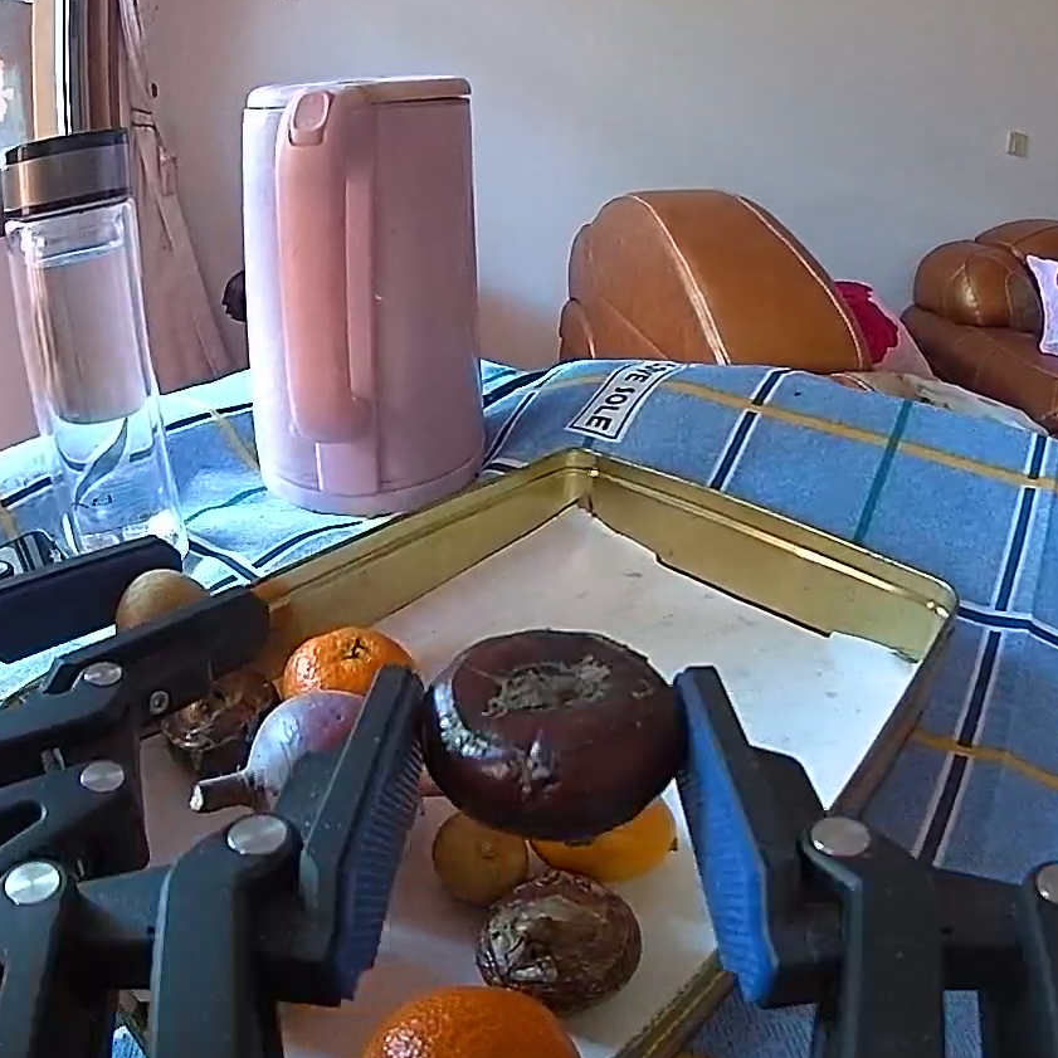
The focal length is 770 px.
Question: The gripper's maximum opening is 0.6 inches. Is the dark red-brown fruit seen at [549, 732] too wide to go between the fingers? True or false?
Answer: true

Question: Seen from the wrist camera, is moving the gold tray seen at [759, 556] toward the dark red-brown fruit seen at [549, 732] a move to the right or to the left?
Answer: left

Question: If the dark red-brown fruit seen at [549, 732] stays put, does the gold tray seen at [759, 556] need a nudge closer to the camera or farther from the camera to meet it?
Answer: closer

